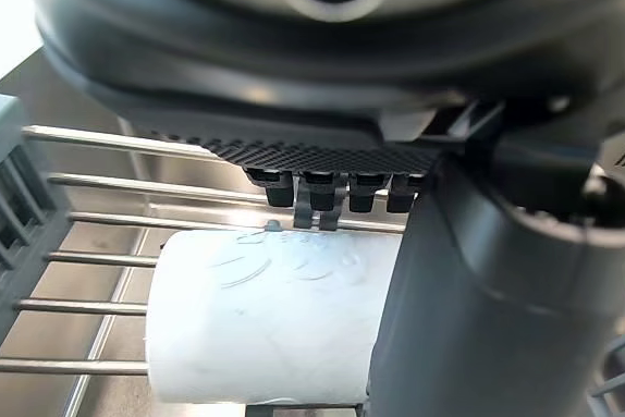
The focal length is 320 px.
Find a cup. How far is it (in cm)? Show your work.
Pixel: (266, 317)
Edges: (271, 403), (273, 231)
Size in pixels = √((273 − 271)² + (403 − 231)²) = 172 px
Actual size ≈ 6.8 cm
Distance from the camera = focal length × actual size ÷ size in pixels = 320 × 6.8 ÷ 172 = 12.7 cm
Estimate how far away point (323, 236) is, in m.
0.14
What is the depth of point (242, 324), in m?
0.12
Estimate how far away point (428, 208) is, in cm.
5.9
